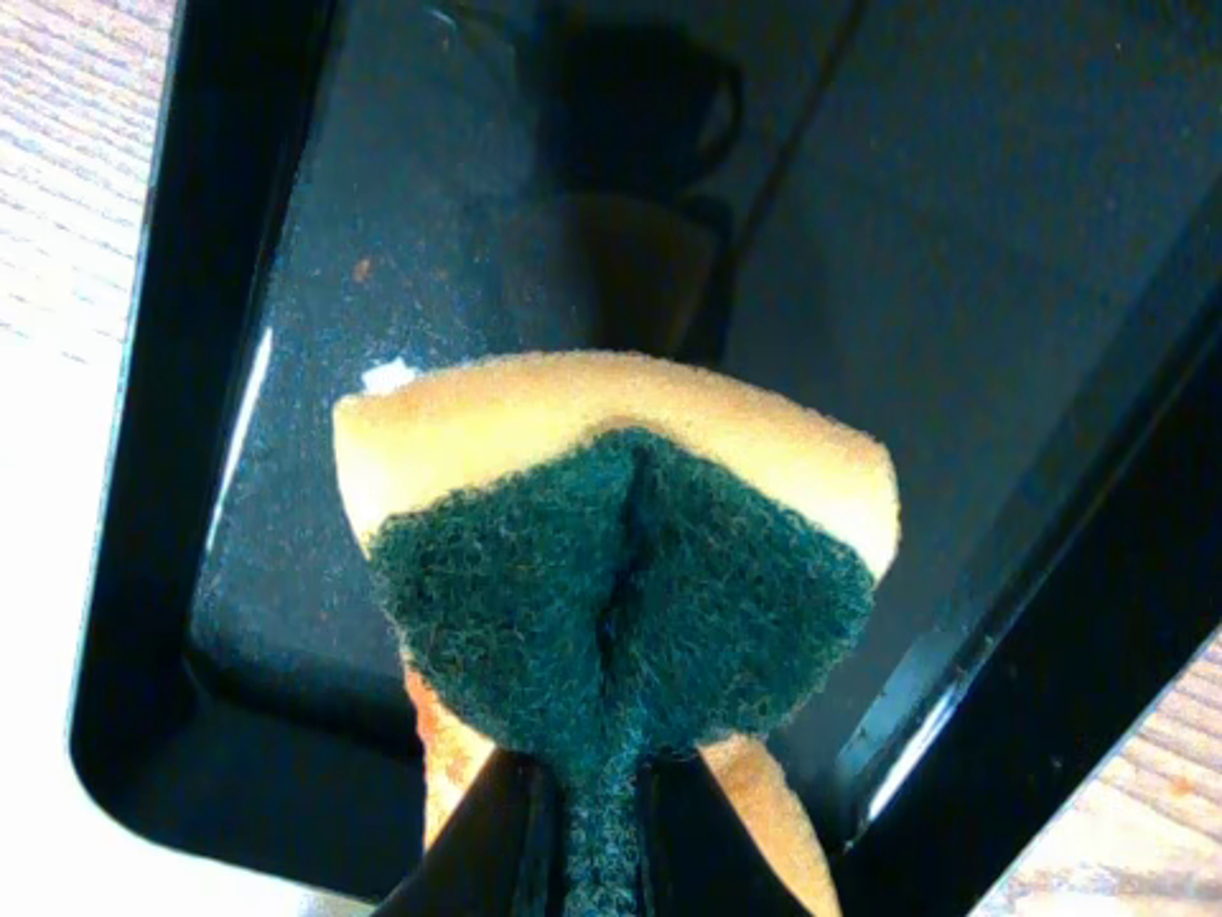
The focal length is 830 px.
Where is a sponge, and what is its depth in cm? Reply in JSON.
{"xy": [622, 520], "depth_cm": 7.8}
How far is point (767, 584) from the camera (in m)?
0.077
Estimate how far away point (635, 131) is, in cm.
14.8
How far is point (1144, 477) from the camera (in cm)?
16.7
